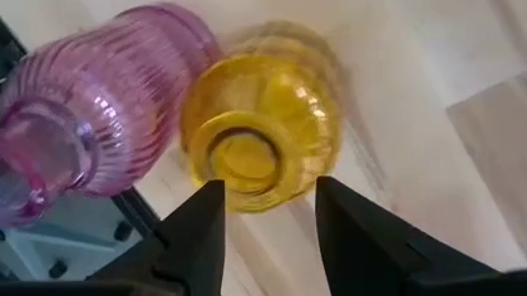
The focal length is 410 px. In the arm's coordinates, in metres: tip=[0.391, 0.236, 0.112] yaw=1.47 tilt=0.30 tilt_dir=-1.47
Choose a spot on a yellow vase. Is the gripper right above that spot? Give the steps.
Yellow vase: pixel (261, 132)
Going straight down, the gripper lands at: (289, 152)
Error right in the image ≈ -0.010 m
Error up in the image ≈ 0.005 m
Image right, in the arm's axes = (cos(yaw), sin(yaw)) = (cos(1.47), sin(1.47)) = (0.101, 0.995)
Image up, in the arm's axes = (-sin(yaw), cos(yaw)) = (-0.995, 0.101)
Move = error right · image right + error up · image up = -0.010 · (0.101, 0.995) + 0.005 · (-0.995, 0.101) = (-0.006, -0.009) m
Target = tip + move = (0.391, 0.236) + (-0.006, -0.009) = (0.385, 0.227) m
Distance to move = √((-0.006)² + (-0.009)²) = 0.011 m
Lined up (within 0.02 m)? 0.011 < 0.02, so yes
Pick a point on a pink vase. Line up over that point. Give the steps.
Pink vase: pixel (94, 99)
Going straight down, the gripper lands at: (289, 152)
Error right in the image ≈ -0.068 m
Error up in the image ≈ 0.012 m
Image right, in the arm's axes = (cos(yaw), sin(yaw)) = (cos(1.47), sin(1.47)) = (0.101, 0.995)
Image up, in the arm's axes = (-sin(yaw), cos(yaw)) = (-0.995, 0.101)
Move = error right · image right + error up · image up = -0.068 · (0.101, 0.995) + 0.012 · (-0.995, 0.101) = (-0.019, -0.066) m
Target = tip + move = (0.391, 0.236) + (-0.019, -0.066) = (0.372, 0.170) m
Distance to move = √((-0.019)² + (-0.066)²) = 0.069 m
Lined up already (within 0.02 m)? 0.069 ≥ 0.02, so no
